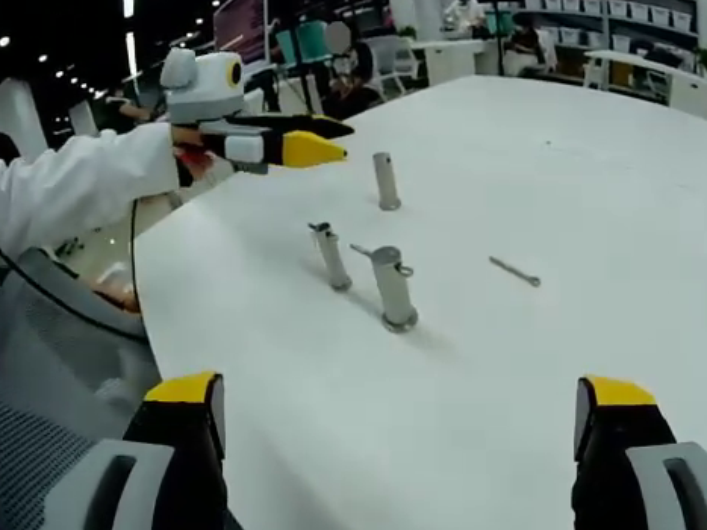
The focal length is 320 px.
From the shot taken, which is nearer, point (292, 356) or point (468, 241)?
point (292, 356)

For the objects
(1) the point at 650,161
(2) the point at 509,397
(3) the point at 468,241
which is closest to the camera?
(2) the point at 509,397

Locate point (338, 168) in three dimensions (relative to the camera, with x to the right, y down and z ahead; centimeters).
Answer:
(-2.5, -15.0, 49.1)

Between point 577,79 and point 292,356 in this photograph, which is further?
point 577,79

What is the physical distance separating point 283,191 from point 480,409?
40.5 centimetres

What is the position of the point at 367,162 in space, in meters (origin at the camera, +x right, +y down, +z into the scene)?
(0.020, -0.159, 0.484)

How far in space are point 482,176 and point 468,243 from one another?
0.140 meters

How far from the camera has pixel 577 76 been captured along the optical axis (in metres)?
3.377

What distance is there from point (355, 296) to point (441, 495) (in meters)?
0.173

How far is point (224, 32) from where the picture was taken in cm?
69.1

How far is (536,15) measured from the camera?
3.264 m

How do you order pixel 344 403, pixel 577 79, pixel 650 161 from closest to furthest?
pixel 344 403
pixel 650 161
pixel 577 79

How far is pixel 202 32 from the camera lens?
383.1 centimetres

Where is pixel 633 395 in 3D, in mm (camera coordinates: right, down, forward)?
(86, 45, 67)

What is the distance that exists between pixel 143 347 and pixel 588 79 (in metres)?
3.446

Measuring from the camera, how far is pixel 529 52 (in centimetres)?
301.6

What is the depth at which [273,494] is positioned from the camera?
6.12 inches

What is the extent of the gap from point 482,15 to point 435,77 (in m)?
1.366

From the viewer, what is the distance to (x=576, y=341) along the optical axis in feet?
0.592

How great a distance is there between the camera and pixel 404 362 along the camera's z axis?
21.1 centimetres

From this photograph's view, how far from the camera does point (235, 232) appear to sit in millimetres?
410

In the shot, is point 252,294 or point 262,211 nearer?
point 252,294

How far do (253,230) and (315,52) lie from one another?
1.722 metres
